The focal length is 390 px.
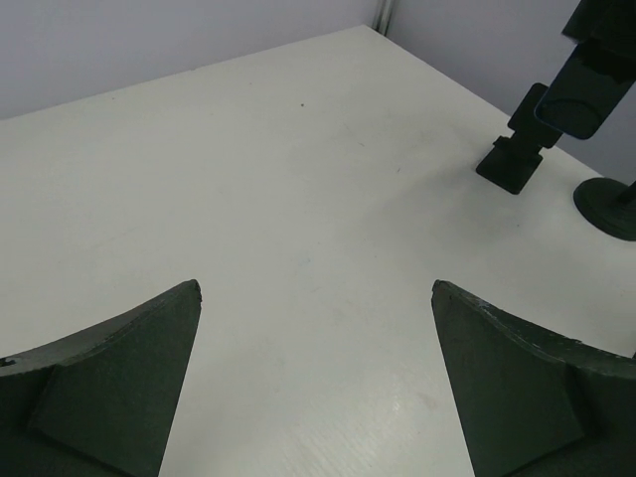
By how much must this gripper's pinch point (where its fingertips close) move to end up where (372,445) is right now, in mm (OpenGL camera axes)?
(46, -154, -181)

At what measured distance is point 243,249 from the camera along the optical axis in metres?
0.430

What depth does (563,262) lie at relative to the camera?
488mm

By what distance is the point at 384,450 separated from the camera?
32.9 centimetres

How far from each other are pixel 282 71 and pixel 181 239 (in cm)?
37.6

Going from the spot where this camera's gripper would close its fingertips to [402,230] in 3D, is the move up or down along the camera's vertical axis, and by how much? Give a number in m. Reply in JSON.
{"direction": "up", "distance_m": 0.035}

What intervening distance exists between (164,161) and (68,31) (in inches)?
7.61

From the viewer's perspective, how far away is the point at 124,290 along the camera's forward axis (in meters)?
0.382

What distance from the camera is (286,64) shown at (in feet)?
2.188

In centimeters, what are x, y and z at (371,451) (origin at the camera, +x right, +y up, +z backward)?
(4.3, -17.5, -32.8)

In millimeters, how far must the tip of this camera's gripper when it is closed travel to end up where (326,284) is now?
271

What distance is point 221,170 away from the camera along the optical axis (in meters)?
0.496

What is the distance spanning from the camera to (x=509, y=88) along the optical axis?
71.0 cm

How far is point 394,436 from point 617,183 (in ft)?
1.694

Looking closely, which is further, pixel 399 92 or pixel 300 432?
pixel 399 92

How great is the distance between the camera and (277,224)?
458 millimetres

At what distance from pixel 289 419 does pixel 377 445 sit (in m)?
0.078

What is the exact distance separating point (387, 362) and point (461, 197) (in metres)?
0.270

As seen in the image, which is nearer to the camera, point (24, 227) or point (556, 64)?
point (24, 227)

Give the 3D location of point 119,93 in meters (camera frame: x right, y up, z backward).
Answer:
(-0.288, 0.216, -0.554)

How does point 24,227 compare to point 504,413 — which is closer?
point 504,413

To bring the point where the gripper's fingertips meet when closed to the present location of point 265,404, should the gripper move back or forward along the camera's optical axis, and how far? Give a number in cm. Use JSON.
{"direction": "forward", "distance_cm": 18.9}

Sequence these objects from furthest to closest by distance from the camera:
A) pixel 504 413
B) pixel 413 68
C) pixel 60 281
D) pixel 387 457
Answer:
1. pixel 413 68
2. pixel 60 281
3. pixel 387 457
4. pixel 504 413

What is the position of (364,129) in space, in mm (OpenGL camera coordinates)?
(67, 174, -591)

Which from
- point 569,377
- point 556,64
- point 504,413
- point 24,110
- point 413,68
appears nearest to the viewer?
point 569,377

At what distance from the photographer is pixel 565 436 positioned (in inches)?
2.71

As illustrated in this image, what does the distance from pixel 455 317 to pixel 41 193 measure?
0.480 meters
